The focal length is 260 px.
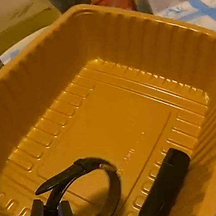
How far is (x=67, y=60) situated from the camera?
0.303m

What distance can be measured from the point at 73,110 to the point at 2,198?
0.119m

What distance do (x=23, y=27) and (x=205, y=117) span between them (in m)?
0.677

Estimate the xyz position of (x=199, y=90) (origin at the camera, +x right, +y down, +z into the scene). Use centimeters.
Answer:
(10.3, -2.2, 28.1)

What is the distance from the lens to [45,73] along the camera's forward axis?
27.6cm

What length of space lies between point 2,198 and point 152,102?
0.591 feet

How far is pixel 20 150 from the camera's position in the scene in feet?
0.829

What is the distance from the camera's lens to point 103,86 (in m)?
0.302

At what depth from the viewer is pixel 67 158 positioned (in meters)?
0.244

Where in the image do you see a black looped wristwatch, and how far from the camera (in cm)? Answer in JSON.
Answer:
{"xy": [107, 177], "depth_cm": 22.6}

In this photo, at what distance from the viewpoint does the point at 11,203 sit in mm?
215

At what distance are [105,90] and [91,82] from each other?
2.2 cm

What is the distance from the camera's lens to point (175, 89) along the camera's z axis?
28.7cm

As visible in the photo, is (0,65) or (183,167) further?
(0,65)

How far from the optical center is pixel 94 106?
0.933 feet

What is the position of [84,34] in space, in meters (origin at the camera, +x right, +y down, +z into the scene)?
(-0.026, -0.090, 0.313)

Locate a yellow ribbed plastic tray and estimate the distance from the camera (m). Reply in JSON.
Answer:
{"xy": [121, 48], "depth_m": 0.306}

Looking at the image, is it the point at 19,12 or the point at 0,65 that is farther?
the point at 19,12

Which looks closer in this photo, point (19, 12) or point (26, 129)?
point (26, 129)
